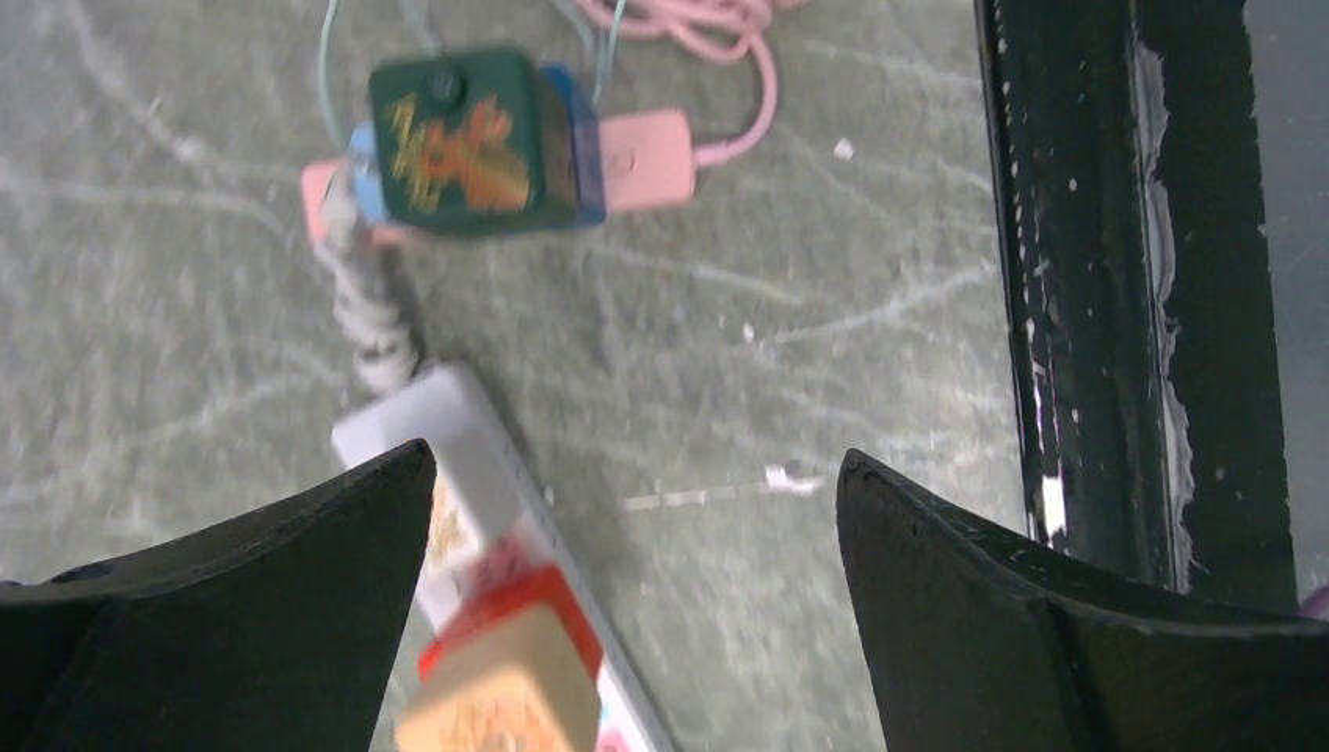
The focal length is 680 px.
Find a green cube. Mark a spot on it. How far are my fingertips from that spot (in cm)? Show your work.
Where the fingertips would meet: at (634, 459), depth ≈ 14.9 cm
Green cube: at (472, 129), depth ≈ 22.0 cm
Forward = object depth - fingertip depth = 22.0 - 14.9 = 7.1 cm
Right of the fingertips ≈ -5.6 cm
Down from the fingertips ≈ -9.9 cm
Total distance = √(forward² + right² + down²) = √(7.1² + (-5.6)² + (-9.9)²) = 13.4 cm
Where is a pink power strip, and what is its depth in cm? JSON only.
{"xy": [648, 163], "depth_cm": 33.2}
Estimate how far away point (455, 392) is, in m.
0.35
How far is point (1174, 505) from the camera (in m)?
0.35
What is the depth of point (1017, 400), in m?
0.35
